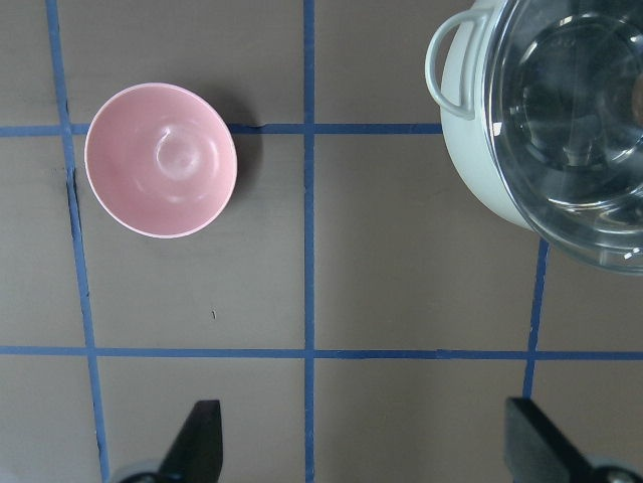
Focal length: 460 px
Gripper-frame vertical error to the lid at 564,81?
It's 17.1 centimeters up.
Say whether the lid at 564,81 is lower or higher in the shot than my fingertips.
In the shot, the lid at 564,81 appears higher than the fingertips.
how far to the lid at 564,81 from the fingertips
36.4 centimeters in a straight line.
